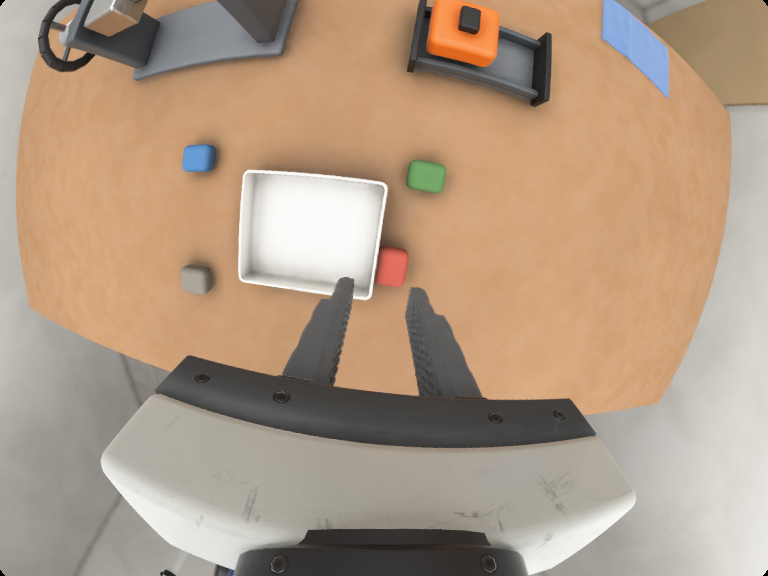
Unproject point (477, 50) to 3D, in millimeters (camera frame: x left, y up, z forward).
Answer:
(-91, 230, 201)

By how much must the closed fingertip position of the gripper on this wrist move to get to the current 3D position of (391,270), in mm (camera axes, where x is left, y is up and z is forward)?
(-11, 27, 110)

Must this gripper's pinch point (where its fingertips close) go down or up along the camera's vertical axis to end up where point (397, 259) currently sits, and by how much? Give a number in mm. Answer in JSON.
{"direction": "up", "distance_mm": 39}

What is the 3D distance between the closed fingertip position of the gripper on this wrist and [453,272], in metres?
0.167

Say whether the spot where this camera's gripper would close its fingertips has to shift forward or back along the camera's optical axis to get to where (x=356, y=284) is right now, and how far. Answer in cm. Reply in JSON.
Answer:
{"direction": "forward", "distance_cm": 13.9}

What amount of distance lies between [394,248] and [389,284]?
0.041 m

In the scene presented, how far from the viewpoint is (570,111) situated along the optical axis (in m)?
0.274

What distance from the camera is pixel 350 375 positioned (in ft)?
1.299

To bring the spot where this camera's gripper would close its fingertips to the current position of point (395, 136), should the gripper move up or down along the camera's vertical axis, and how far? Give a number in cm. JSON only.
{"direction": "up", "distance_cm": 17.8}

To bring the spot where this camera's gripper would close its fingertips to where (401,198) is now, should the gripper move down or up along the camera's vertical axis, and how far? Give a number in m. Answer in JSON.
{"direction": "up", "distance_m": 0.110}

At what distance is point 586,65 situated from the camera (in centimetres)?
24.7

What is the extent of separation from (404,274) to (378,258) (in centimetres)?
3.5

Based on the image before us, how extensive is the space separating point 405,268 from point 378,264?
0.031 meters

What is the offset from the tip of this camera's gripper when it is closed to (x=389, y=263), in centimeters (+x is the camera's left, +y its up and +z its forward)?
(-0.9, 3.4, 10.7)

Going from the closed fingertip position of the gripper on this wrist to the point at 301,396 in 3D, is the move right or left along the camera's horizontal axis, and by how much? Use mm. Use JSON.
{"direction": "left", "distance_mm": 19}

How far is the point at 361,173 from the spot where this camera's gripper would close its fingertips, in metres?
0.171

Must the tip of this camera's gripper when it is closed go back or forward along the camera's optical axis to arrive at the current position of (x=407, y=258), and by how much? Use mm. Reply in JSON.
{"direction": "forward", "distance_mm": 109}

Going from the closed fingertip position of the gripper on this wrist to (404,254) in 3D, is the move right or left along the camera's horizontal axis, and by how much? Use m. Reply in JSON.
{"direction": "right", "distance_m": 0.025}

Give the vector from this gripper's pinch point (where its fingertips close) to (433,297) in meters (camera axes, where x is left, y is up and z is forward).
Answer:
(-0.065, -0.005, 0.150)

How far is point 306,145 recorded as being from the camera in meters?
0.295
